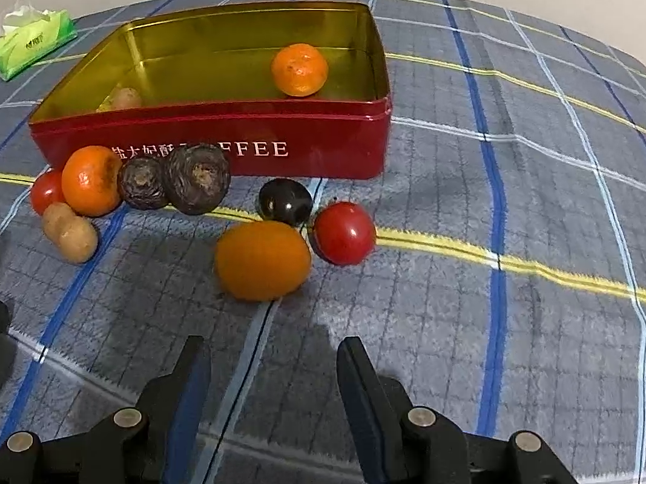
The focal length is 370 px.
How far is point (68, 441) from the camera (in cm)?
6.9
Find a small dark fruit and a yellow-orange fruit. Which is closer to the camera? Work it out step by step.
Small dark fruit: at (195, 172), depth ≈ 18.7 cm
Yellow-orange fruit: at (263, 259), depth ≈ 14.9 cm
Comparison: 14.9 < 18.7
Closer: yellow-orange fruit
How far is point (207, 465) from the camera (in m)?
0.127
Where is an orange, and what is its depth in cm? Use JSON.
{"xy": [299, 71], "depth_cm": 23.6}
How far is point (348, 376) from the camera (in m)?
0.099
